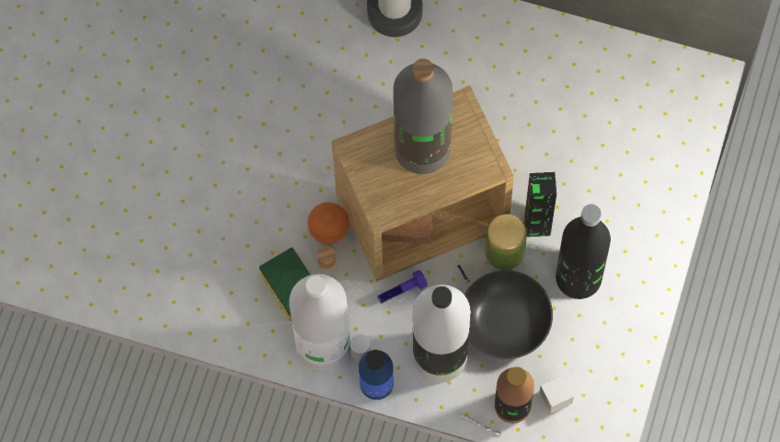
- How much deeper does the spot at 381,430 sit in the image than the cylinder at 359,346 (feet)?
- ~2 feet
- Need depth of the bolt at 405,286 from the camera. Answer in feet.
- ~13 feet
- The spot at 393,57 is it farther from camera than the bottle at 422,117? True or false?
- true
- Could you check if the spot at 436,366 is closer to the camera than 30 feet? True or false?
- true
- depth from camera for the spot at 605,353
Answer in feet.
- ~13 feet
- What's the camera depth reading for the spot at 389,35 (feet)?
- ~13 feet
